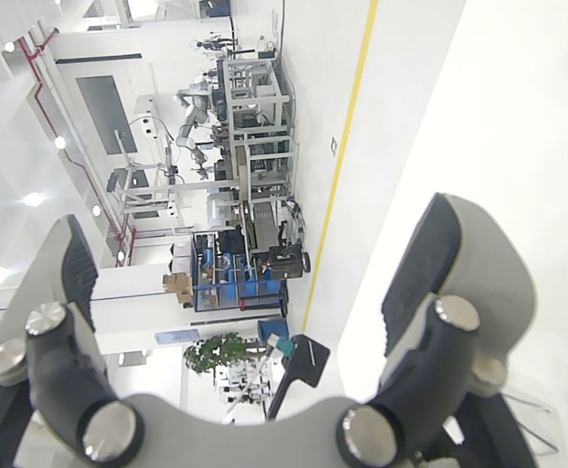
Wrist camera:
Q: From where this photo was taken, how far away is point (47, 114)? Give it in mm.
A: Depth: 5090 millimetres.
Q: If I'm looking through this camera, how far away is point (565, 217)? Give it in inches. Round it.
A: I'd say 10 inches.
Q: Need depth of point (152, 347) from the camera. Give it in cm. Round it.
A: About 591 centimetres from the camera.
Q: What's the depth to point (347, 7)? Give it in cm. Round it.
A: I'd estimate 219 centimetres.
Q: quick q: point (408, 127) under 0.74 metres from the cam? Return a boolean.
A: False
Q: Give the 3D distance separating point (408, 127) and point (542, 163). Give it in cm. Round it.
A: About 164 centimetres.
